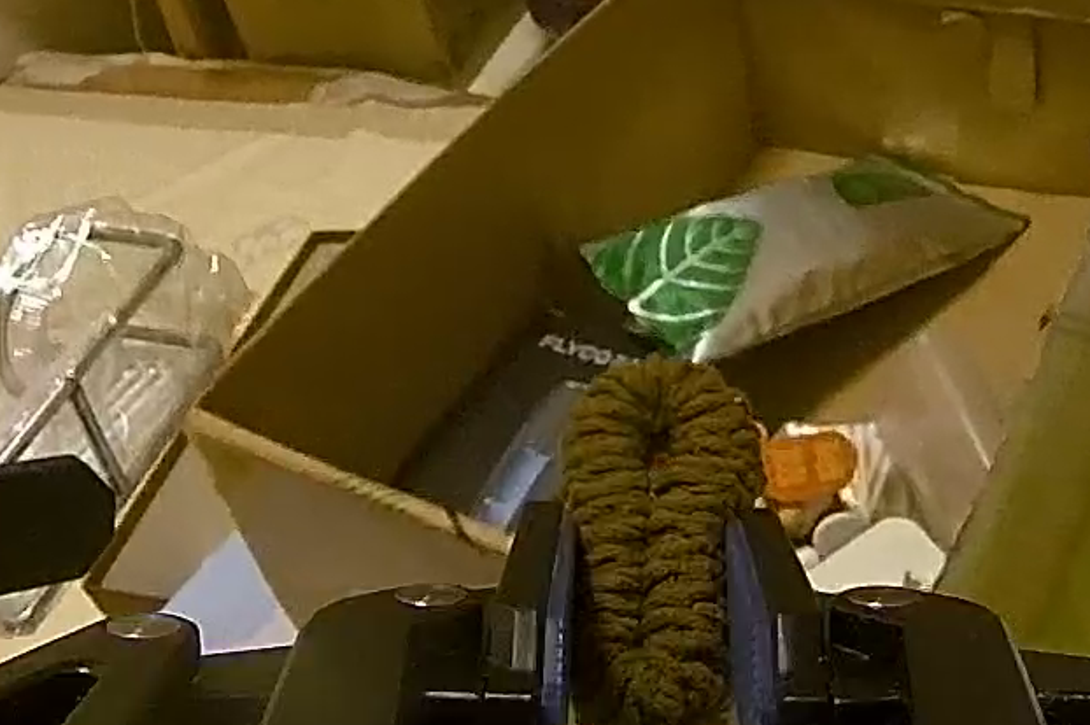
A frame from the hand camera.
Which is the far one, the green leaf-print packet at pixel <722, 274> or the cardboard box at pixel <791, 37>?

The cardboard box is the farther one.

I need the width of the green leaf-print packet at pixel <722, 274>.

That'd be about 0.055 m.

